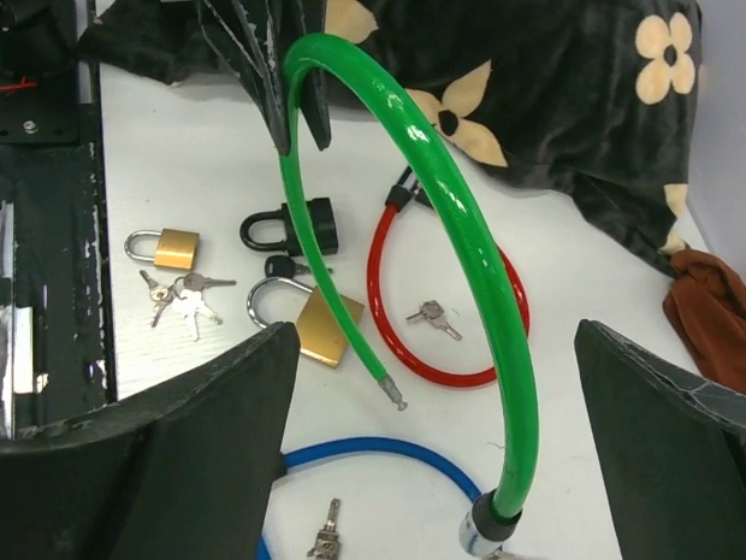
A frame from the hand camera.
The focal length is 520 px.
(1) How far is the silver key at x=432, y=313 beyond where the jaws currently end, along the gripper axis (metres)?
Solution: 0.218 m
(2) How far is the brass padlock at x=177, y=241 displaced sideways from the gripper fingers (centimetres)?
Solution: 23.7 cm to the left
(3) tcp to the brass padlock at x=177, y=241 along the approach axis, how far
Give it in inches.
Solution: 9.2 in
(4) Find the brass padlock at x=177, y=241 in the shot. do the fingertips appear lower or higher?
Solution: lower
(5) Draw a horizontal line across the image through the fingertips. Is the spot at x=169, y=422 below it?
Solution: yes
